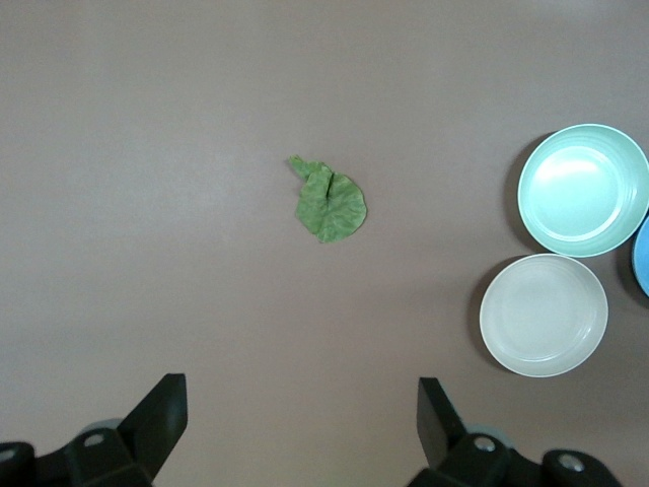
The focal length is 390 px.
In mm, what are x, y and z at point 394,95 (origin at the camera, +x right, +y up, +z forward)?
(103, 232, 598)

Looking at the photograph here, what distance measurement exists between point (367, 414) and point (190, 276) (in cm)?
37.0

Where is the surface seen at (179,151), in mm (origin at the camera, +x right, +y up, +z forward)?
(-231, 150, 612)

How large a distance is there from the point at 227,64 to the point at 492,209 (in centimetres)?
46.6

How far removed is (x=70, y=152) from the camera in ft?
2.014

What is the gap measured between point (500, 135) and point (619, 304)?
13.21 inches

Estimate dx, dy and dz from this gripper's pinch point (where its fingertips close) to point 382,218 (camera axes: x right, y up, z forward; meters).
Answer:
(0.097, 0.108, 0.455)

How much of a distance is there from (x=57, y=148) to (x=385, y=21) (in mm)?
546

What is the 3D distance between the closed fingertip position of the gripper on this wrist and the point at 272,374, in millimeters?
513

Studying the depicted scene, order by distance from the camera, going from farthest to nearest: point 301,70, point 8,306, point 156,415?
1. point 8,306
2. point 301,70
3. point 156,415

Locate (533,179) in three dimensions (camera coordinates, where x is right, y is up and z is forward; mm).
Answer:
(318, 106, 602)

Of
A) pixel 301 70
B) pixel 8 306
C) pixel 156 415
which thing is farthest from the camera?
pixel 8 306

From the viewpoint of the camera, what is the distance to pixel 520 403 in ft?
2.123

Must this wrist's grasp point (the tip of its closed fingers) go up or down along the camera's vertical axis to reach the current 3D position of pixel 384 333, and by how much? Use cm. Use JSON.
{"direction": "down", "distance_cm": 7.6}

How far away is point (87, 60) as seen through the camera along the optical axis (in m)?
0.598

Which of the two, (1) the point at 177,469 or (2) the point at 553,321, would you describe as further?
(1) the point at 177,469

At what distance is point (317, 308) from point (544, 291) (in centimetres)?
36.1

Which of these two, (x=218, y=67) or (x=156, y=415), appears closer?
(x=156, y=415)

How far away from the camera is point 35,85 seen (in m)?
0.603

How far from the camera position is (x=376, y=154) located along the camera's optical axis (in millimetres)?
608

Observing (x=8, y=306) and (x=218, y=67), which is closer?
(x=218, y=67)

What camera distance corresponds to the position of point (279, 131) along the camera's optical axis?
606 mm

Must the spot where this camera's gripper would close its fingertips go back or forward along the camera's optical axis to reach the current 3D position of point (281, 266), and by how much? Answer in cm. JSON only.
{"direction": "forward", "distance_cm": 46.5}

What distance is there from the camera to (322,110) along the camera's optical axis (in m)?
0.602

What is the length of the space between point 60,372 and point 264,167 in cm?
48.6

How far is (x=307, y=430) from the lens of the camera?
0.658 m

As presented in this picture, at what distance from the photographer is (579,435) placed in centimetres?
65.1
